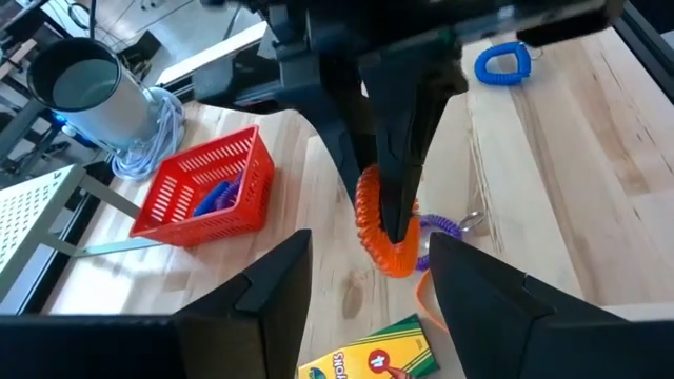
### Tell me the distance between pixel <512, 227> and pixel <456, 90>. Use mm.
Approximately 141 millimetres.

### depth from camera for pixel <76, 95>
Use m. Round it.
Approximately 0.45 metres.

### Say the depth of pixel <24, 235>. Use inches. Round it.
I'd say 12 inches.

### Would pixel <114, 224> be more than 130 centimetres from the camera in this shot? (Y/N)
N.

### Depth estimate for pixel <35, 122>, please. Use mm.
The depth is 2707 millimetres.

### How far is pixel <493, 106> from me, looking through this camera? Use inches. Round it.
Roughly 12 inches.

